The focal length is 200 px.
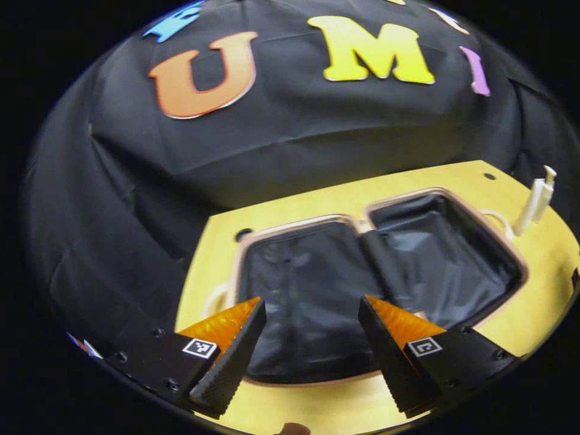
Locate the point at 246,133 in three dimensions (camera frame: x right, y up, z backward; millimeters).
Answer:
(-114, 233, -430)

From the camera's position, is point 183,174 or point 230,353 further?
point 183,174

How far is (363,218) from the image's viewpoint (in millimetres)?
333

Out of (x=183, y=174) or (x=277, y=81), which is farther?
(x=183, y=174)

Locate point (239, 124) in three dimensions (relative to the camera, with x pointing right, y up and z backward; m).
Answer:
(-0.130, 0.257, -0.413)

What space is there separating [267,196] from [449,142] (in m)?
0.645

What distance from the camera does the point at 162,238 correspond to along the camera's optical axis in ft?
1.905

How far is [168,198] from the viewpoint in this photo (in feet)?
1.720

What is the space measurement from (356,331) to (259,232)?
252 mm

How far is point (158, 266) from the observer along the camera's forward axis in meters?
0.562

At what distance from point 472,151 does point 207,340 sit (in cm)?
91.5

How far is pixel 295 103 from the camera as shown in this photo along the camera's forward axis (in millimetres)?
390

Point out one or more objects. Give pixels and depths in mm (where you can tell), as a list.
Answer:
- small pink suitcase (379, 208): 344 mm
- pump bottle (538, 203)

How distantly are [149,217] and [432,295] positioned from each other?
77.6cm

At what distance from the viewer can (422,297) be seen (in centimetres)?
21.7

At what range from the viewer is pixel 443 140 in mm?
436

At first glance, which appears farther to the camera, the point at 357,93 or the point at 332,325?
the point at 357,93

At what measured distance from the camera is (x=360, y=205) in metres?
0.451
